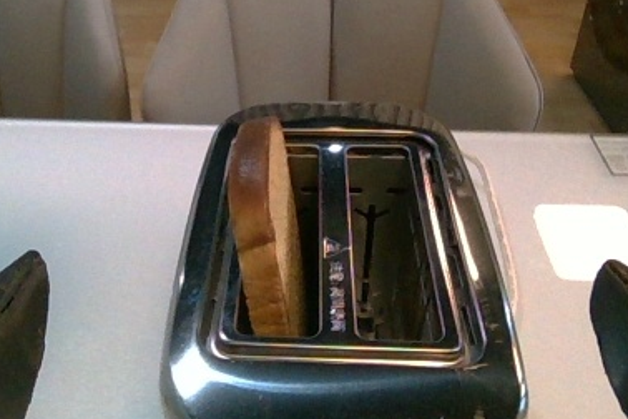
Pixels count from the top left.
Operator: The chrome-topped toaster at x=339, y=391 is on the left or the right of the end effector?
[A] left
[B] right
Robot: [B]
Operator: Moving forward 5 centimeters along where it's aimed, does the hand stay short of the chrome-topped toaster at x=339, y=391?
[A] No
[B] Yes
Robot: [B]
